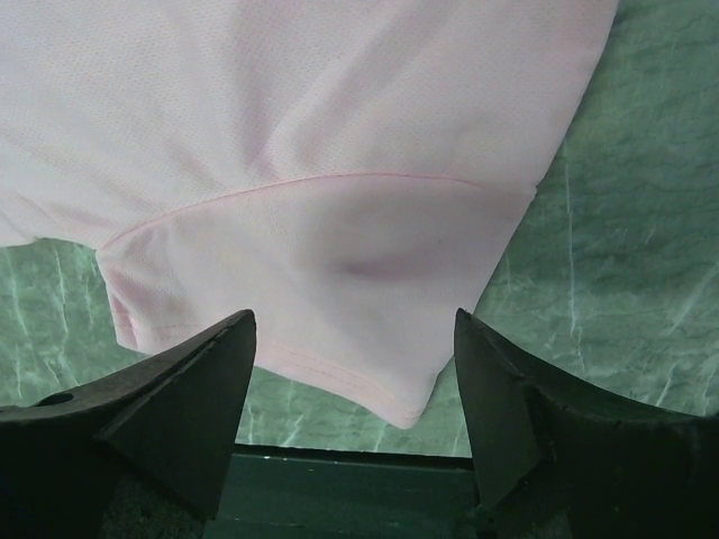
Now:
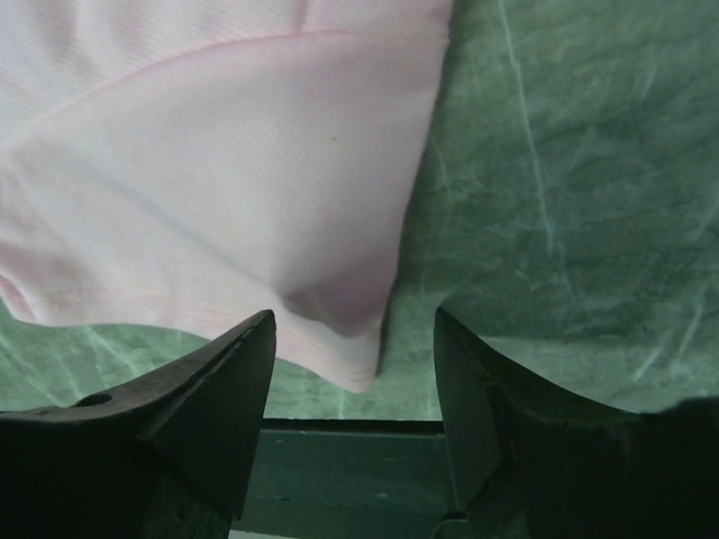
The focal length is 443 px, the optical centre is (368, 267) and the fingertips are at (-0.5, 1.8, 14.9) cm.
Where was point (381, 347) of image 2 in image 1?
[431, 393]
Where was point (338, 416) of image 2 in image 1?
[373, 449]
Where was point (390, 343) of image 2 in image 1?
[437, 390]
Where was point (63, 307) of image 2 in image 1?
[164, 338]
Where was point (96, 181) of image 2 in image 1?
[236, 245]
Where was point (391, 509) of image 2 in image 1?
[400, 537]
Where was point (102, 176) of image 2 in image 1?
[244, 243]
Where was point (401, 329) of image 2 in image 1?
[448, 379]
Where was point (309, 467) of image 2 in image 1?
[331, 496]
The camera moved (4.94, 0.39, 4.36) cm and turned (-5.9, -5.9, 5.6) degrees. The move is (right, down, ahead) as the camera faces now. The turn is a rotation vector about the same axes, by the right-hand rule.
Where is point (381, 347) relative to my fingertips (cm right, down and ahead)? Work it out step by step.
Same point in image 1: (431, 393)
Lens distortion: small
With the camera's turn undone = (431, 393) rotated by (5.9, 5.9, -5.6) degrees = (486, 338)
Disparity in x = 486 - 381 = 105 px
Pixels from centre = 486 - 368 = 118 px
Depth = (focal length * move right - pixels from centre * move ahead) / disparity = (443 * 4.94 - 118 * 4.36) / 105 = (2188.42 - 514.48) / 105 = 1673.94 / 105 = 15.9 cm
Right of the camera = (x - centre x) * depth / focal length = (381 - 368) * 15.9 / 443 = 0.5 cm
Down from the camera = (y - centre y) * depth / focal length = (347 - 267) * 15.9 / 443 = 2.9 cm
From the fingertips = (right, down, depth) - fingertips = (0.5, 2.9, 15.9) - (-0.5, 1.8, 14.9) = (1.0, 1.1, 1.0) cm
Would closing now pinch that exact spot? maybe
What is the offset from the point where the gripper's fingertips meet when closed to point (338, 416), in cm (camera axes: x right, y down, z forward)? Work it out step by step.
Same point in image 1: (373, 449)
Lens distortion: small
With the camera's turn undone = (373, 449) rotated by (5.9, 5.9, -5.6) degrees = (433, 395)
Disparity in x = 433 - 338 = 95 px
Pixels from centre = 433 - 368 = 65 px
Depth = (focal length * move right - pixels from centre * move ahead) / disparity = (443 * 4.94 - 65 * 4.36) / 95 = (2188.42 - 283.4) / 95 = 1905.02 / 95 = 20.1 cm
Right of the camera = (x - centre x) * depth / focal length = (338 - 368) * 20.1 / 443 = -1.4 cm
Down from the camera = (y - centre y) * depth / focal length = (416 - 267) * 20.1 / 443 = 6.8 cm
From the fingertips = (right, down, depth) - fingertips = (-1.4, 6.8, 20.1) - (-0.5, 1.8, 14.9) = (-0.9, 5.0, 5.2) cm
Would closing now pinch that exact spot? no
